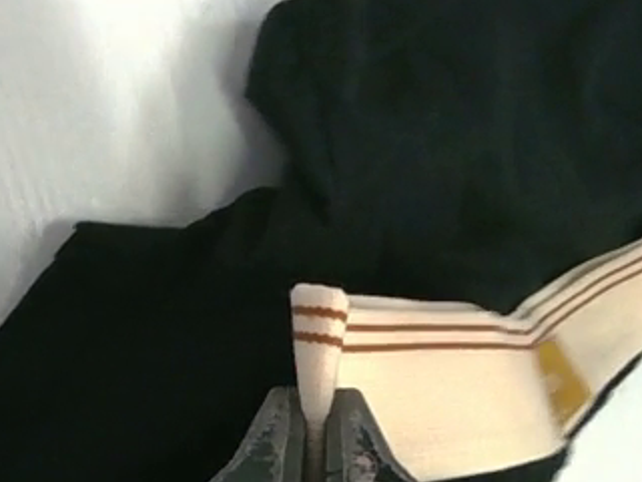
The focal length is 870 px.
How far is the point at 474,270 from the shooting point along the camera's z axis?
0.234 metres

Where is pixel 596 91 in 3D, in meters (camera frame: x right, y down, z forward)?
(0.088, -0.047, 0.278)

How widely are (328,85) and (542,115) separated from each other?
84mm

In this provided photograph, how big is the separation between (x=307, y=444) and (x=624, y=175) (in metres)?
0.206

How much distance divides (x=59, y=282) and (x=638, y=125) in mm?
203

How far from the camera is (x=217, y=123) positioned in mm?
207

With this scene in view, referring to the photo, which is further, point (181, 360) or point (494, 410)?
point (494, 410)

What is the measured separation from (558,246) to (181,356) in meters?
0.129

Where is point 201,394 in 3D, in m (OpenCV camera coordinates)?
(-0.026, 0.033, 0.184)

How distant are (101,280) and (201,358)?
0.027m

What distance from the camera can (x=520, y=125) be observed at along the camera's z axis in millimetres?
253

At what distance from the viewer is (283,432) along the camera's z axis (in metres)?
0.115

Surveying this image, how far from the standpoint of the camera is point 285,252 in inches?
7.85

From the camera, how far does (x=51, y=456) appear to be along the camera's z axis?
0.563 feet

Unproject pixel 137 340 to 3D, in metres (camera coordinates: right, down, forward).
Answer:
(-0.039, 0.021, 0.183)

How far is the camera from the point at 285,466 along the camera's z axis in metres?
0.102

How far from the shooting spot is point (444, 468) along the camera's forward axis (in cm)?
20.1

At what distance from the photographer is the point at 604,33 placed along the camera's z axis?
0.925ft

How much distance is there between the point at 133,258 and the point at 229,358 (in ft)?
0.099
